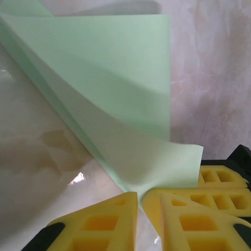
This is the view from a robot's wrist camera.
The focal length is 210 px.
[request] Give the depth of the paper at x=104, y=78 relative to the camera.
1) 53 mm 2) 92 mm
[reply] 2) 92 mm
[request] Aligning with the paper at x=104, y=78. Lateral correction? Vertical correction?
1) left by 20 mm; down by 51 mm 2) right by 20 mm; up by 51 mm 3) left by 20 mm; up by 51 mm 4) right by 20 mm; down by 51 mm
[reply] 3) left by 20 mm; up by 51 mm
